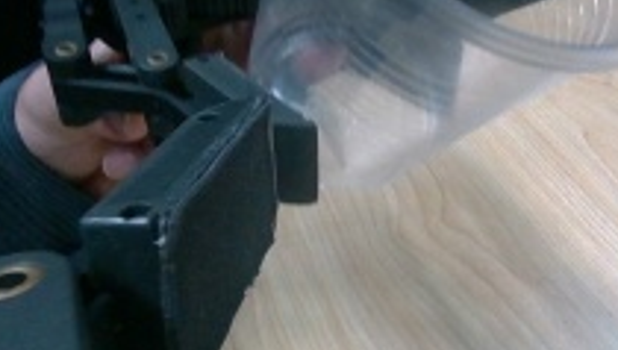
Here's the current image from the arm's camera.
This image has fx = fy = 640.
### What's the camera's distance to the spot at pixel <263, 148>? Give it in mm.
around 92 mm

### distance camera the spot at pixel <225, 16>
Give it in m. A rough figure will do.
around 0.21 m

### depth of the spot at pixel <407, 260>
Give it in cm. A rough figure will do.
around 34 cm

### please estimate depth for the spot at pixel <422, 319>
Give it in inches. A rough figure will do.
around 12 in

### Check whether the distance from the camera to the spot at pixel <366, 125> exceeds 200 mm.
no

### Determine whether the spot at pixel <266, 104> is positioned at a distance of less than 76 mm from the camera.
no

